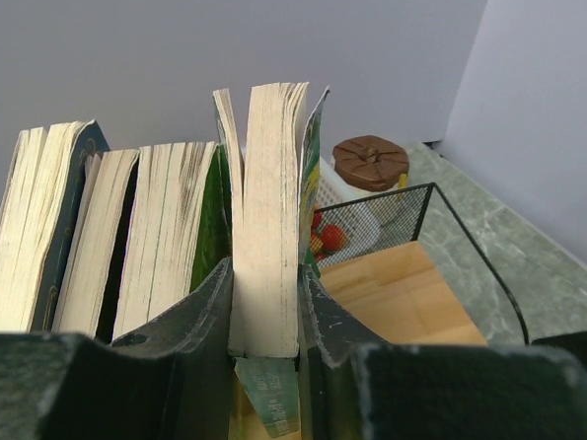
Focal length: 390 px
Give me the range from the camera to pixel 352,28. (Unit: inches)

Estimated at 21.8in.

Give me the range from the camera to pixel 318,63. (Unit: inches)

Estimated at 22.5in.

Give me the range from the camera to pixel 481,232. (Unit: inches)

Estimated at 25.2in.

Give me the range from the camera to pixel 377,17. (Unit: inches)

Estimated at 22.0in.

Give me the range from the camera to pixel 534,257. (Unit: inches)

Estimated at 23.8in.

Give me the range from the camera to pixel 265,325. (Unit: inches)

Estimated at 5.0in.

